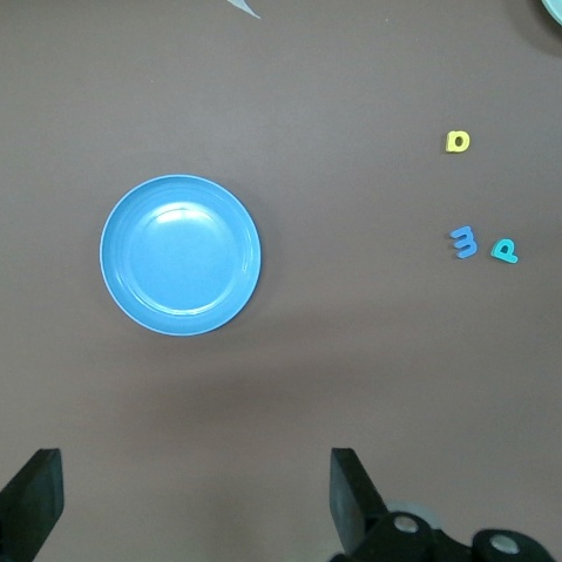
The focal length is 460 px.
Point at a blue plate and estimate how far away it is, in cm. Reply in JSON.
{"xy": [180, 241], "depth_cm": 57.1}
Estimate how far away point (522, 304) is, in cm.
57.0
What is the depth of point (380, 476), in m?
0.609
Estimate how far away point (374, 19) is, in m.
0.529
